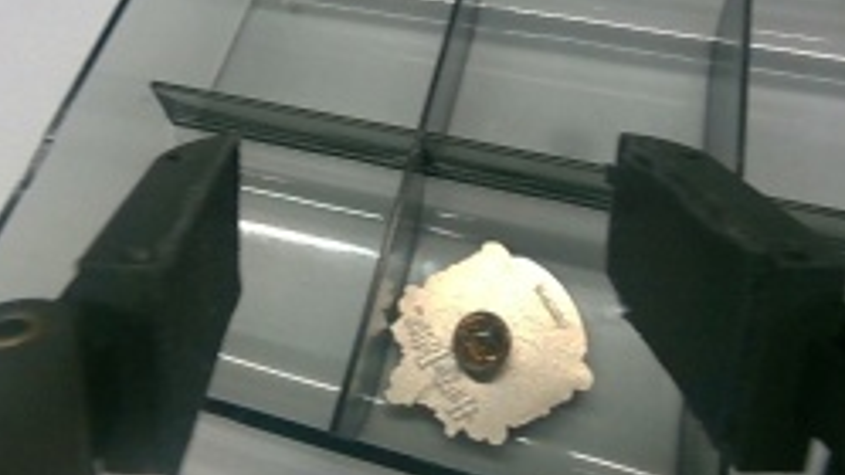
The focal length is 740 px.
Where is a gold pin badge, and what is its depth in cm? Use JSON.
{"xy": [486, 340], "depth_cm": 14.0}
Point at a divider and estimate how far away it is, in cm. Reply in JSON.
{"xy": [415, 164], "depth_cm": 15.1}
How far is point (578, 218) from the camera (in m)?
0.156
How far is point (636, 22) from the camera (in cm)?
18.0
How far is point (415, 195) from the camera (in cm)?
15.4
